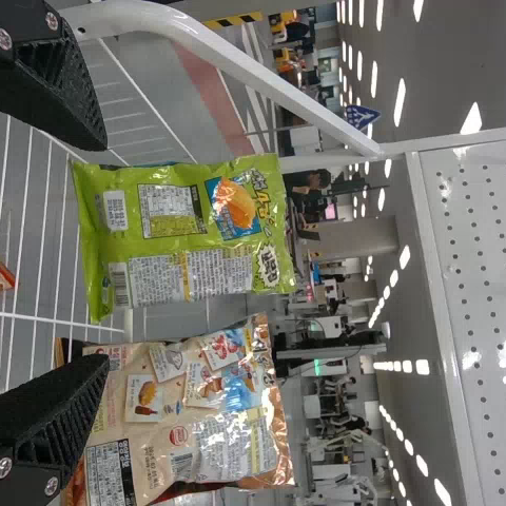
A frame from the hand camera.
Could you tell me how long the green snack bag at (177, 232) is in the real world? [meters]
approximately 0.220 meters

